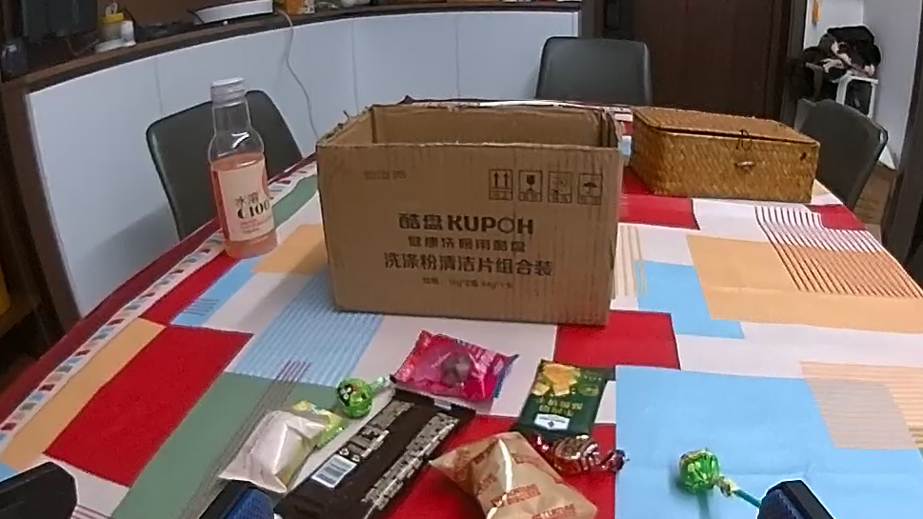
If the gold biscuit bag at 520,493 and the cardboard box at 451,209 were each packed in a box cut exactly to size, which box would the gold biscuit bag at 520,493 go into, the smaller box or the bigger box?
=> the smaller box
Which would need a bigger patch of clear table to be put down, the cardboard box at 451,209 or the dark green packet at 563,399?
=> the cardboard box
